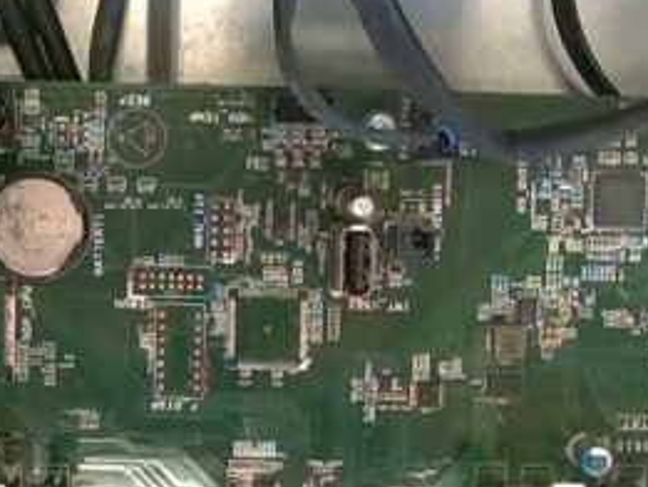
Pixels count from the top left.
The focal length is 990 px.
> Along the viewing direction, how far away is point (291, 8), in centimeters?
Its depth is about 21.6 cm.
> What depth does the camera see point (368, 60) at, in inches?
It's 8.8 in away.
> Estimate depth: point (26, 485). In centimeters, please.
Point (26, 485) sits about 19.2 cm away.
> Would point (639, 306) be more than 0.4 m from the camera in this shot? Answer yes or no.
no
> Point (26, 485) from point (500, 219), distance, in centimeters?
They're about 11.4 cm apart.
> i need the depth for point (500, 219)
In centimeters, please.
About 21.6 cm.
